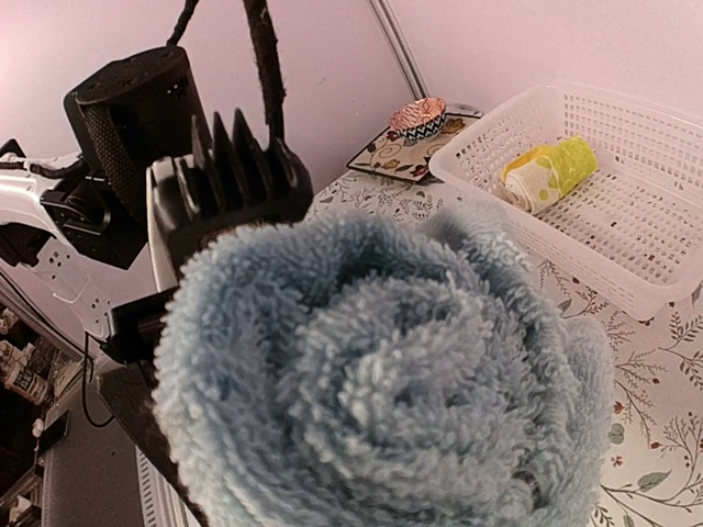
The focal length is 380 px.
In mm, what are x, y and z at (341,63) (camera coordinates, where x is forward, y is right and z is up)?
(723, -25, 422)

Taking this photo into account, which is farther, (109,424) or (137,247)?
(109,424)

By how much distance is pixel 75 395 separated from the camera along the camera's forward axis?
2.256 feet

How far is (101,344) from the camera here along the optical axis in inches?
19.67

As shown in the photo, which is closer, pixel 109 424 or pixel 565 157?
pixel 565 157

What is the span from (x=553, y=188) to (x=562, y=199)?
0.107ft

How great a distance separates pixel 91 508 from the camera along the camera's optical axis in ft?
1.419

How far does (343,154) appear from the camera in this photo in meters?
0.829

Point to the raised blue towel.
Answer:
(385, 373)

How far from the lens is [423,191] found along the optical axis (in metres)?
0.598

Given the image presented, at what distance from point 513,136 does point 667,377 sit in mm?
373

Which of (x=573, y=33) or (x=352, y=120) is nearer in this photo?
(x=573, y=33)

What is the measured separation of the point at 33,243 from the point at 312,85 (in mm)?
598

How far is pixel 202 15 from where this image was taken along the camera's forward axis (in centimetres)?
55.0

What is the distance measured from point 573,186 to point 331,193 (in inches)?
17.70

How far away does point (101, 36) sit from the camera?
18.51 inches

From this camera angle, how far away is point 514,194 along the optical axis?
44.1 centimetres

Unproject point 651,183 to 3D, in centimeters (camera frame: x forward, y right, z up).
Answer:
(38.0, 39.7, 10.3)
